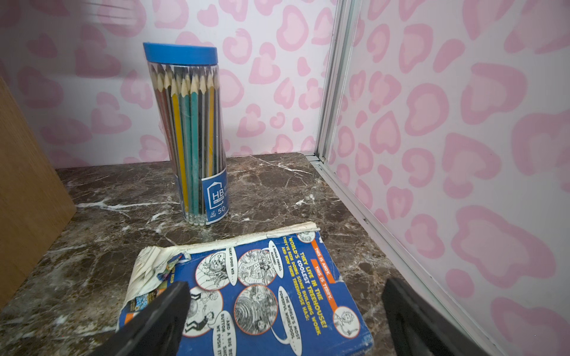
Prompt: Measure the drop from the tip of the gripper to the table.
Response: 0.117 m

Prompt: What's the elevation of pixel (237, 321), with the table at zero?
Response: 0.026 m

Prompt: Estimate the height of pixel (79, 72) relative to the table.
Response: 0.149 m

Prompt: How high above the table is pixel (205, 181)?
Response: 0.070 m

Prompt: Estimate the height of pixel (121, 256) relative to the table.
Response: 0.000 m

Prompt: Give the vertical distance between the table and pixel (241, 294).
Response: 0.028 m

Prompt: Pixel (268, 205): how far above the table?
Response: 0.000 m

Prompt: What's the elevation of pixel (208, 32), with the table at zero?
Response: 0.223 m

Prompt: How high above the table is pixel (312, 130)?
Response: 0.040 m

